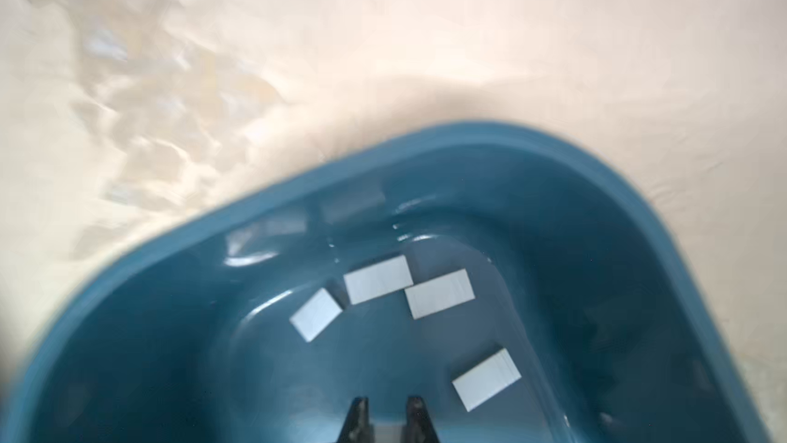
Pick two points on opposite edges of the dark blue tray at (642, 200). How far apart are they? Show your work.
Real size ≈ 15.2 cm
Edges: (53, 321), (713, 321)
Size in pixels = 713 - 53 = 660 px
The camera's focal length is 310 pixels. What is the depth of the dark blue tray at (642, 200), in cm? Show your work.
Depth = focal length * real size / size in pixels = 310 * 15.2 / 660 = 7.1 cm
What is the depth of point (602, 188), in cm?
7.5
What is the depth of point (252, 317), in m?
0.130
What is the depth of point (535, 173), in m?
0.084
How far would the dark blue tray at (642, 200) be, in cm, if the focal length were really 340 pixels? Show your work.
Depth = focal length * real size / size in pixels = 340 * 15.2 / 660 = 7.8 cm
